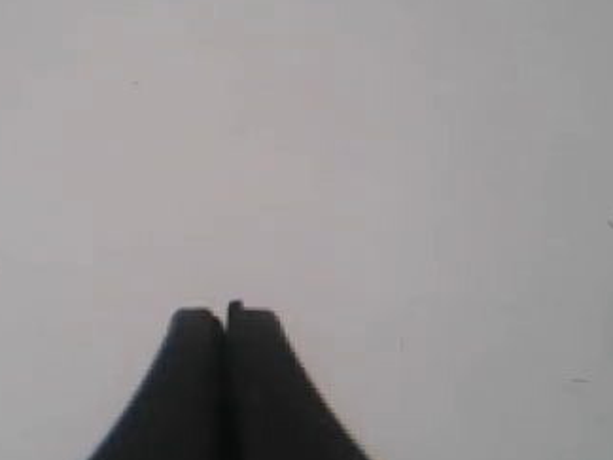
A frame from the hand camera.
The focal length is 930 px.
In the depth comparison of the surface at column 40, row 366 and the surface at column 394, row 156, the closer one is the surface at column 40, row 366.
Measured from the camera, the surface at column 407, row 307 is 38.9 cm away.
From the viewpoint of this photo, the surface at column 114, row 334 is 37.5 cm away.
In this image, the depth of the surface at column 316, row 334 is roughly 37.6 cm.
